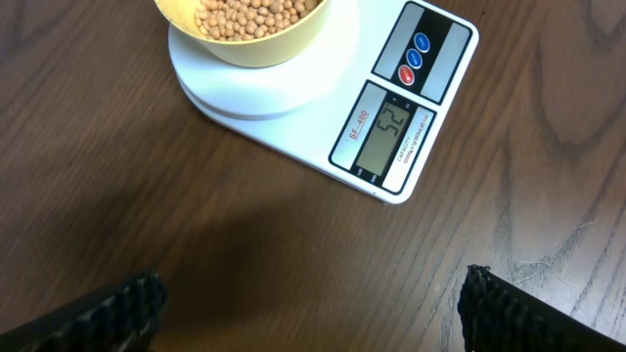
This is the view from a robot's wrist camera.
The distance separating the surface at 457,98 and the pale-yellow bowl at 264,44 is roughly 6.0 in.
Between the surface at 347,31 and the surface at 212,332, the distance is 9.2 in.
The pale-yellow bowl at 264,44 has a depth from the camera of 7.0 in.
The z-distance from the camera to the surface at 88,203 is 9.9 in.
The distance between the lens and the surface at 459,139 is 9.2 in.
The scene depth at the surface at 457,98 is 9.5 in.
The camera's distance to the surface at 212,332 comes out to 8.7 in.
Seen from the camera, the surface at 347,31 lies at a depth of 8.9 in.
